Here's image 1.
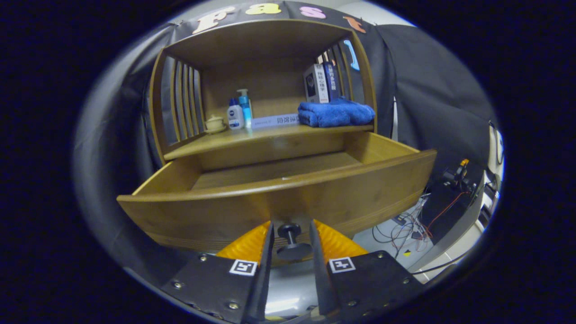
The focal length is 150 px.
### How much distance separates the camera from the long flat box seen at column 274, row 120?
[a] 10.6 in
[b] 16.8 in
[b] 16.8 in

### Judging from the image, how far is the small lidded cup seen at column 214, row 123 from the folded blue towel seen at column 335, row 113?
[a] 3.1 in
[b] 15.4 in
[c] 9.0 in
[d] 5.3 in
[b] 15.4 in

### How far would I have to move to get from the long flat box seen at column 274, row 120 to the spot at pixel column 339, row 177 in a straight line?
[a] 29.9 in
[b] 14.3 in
[b] 14.3 in

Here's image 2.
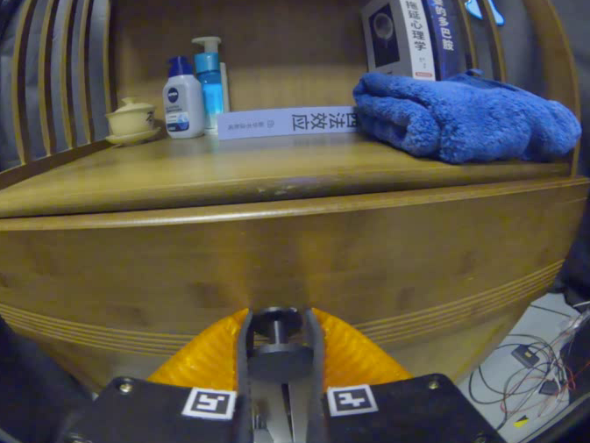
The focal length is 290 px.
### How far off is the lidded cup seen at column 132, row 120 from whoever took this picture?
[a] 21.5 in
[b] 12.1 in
[b] 12.1 in

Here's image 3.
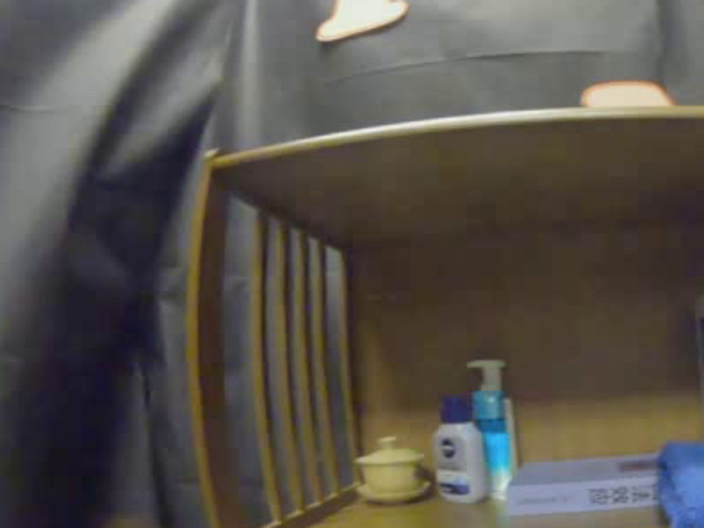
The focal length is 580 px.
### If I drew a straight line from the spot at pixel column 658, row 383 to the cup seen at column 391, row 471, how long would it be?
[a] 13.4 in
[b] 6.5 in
[a] 13.4 in

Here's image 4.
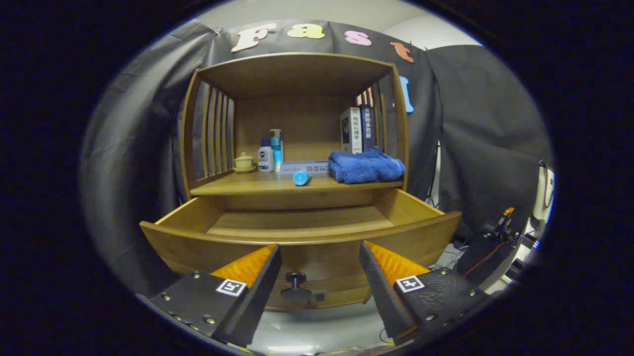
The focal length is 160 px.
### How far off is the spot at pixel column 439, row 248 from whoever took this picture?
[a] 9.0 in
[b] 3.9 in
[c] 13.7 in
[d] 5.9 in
[a] 9.0 in

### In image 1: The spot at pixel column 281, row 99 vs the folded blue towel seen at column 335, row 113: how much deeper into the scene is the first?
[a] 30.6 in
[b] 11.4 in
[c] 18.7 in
[b] 11.4 in

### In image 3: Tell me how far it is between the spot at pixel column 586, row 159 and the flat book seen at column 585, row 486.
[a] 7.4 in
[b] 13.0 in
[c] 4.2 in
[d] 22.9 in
[b] 13.0 in

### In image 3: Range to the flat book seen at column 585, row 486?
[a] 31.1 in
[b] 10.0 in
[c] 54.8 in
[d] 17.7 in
[d] 17.7 in

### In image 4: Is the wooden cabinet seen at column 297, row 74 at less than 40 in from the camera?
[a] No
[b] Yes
[b] Yes

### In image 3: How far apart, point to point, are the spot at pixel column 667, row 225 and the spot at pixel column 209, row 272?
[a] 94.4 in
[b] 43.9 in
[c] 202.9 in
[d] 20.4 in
[d] 20.4 in

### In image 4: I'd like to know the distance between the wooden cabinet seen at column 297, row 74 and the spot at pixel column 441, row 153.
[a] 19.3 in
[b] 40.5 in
[b] 40.5 in

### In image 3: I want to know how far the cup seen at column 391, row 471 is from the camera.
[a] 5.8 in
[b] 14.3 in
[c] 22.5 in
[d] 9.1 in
[c] 22.5 in

